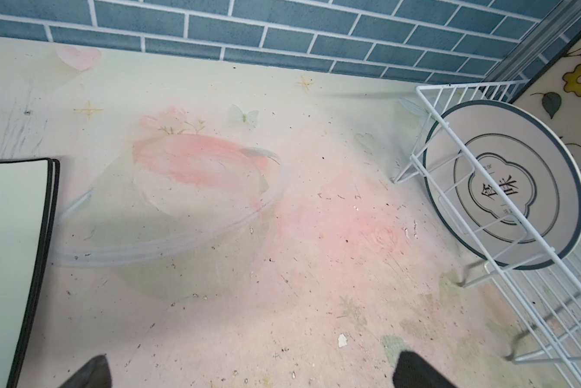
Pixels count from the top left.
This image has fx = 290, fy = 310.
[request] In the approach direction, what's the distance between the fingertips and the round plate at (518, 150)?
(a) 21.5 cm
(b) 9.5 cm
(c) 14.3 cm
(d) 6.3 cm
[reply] a
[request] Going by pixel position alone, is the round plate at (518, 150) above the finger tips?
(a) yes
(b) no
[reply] a
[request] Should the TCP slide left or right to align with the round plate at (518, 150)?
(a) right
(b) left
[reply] a
